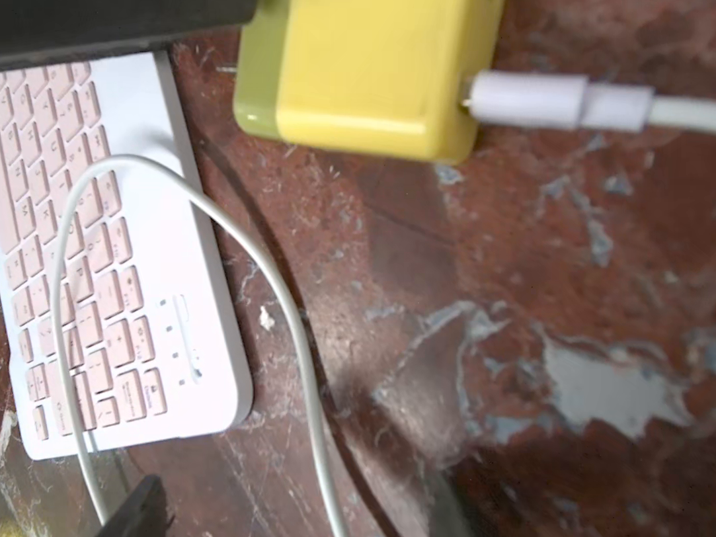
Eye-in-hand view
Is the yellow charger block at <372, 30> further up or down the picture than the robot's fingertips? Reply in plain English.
The yellow charger block at <372, 30> is further up in the picture.

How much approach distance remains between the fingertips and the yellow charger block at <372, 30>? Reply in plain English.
For the fingertips to be even with the yellow charger block at <372, 30>, the arm must advance 0.8 inches.

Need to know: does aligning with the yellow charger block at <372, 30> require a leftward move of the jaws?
No.

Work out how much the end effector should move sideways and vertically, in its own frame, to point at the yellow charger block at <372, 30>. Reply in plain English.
To center the yellow charger block at <372, 30> on the tool axis, the gripper moves 0.5 inches to the right and 3.3 inches up.

